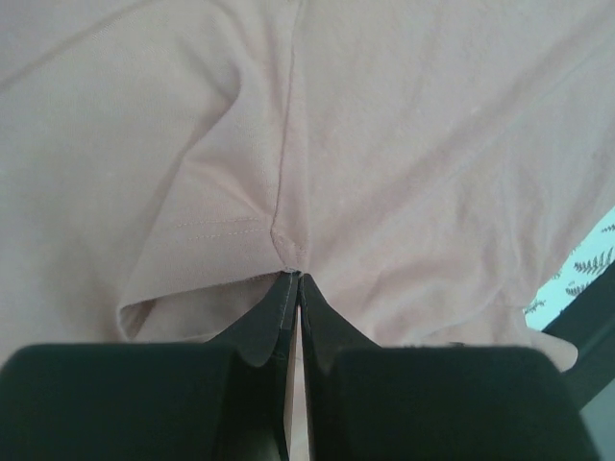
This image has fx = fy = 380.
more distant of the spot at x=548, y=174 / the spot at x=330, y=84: The spot at x=548, y=174.
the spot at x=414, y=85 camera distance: 176 millimetres.
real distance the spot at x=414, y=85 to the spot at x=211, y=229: 115 millimetres.
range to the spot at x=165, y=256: 162 millimetres.
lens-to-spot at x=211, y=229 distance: 162 millimetres.
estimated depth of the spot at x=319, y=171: 177 millimetres.
